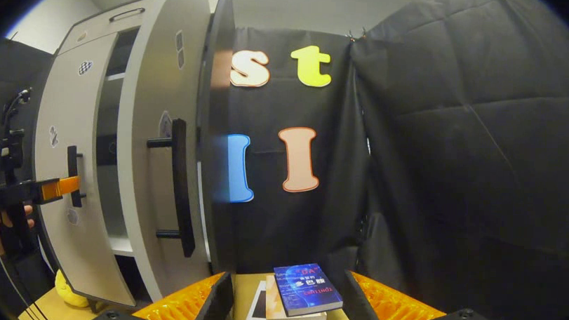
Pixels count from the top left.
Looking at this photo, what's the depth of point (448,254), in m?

That's 0.426 m.

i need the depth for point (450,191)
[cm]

About 44.7 cm.

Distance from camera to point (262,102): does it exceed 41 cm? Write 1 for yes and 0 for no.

1

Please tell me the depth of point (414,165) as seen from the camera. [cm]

About 58.6 cm.

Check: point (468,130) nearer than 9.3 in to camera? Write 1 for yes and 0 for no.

0

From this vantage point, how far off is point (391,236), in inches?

Looks like 27.1 in.

